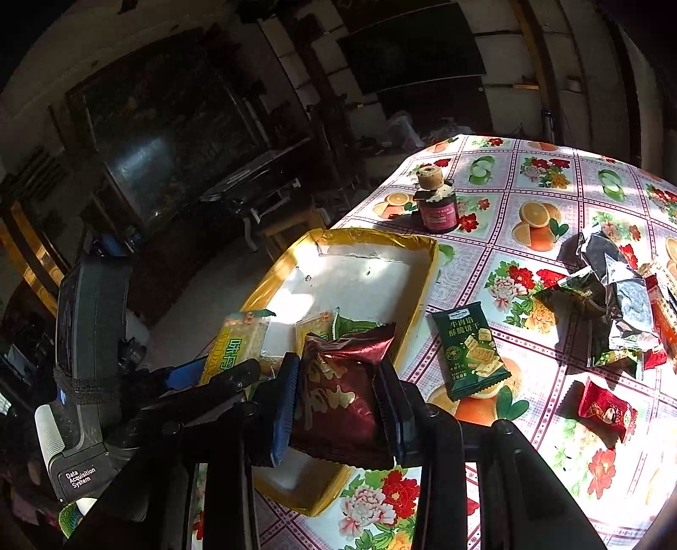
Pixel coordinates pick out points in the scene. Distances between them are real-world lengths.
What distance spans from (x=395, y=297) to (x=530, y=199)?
257 millimetres

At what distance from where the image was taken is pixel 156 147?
2.04 meters

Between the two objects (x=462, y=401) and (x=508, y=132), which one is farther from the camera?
(x=508, y=132)

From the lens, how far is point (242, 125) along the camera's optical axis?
265.9 centimetres

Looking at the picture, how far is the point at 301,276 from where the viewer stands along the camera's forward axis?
1.193 ft

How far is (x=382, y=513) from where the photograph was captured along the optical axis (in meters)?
0.14

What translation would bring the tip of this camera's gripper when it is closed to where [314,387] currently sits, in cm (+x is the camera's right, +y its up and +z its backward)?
(-0.9, -0.2, 2.9)

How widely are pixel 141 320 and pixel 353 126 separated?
3.16 metres

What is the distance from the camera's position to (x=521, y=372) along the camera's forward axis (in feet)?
0.56

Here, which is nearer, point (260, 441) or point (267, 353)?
point (260, 441)

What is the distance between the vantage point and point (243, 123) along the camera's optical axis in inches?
104.68

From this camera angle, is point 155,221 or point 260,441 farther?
point 155,221

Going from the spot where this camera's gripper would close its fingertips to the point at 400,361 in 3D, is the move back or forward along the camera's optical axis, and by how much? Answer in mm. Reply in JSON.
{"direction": "forward", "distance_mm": 70}

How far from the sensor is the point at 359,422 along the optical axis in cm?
8.9

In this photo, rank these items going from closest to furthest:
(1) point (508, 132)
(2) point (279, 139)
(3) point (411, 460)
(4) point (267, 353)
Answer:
(3) point (411, 460), (4) point (267, 353), (1) point (508, 132), (2) point (279, 139)

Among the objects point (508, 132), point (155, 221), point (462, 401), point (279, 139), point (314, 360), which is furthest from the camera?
point (279, 139)

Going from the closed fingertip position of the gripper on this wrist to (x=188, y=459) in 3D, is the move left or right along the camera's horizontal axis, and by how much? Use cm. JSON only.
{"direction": "left", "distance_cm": 4.6}

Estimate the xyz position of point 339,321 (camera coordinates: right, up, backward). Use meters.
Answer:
(0.005, -0.029, -0.256)

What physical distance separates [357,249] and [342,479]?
278 mm

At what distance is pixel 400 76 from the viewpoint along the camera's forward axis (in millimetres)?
1694

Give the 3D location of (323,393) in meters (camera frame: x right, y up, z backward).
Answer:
(-0.004, -0.040, -0.098)

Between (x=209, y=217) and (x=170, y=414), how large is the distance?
2960mm

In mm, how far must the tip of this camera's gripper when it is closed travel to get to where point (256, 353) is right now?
110

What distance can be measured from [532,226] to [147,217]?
304.6cm

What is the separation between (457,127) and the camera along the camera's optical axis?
175.2cm

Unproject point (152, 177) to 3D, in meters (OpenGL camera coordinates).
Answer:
(-1.977, 1.241, -2.108)

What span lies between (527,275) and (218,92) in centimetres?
360.1
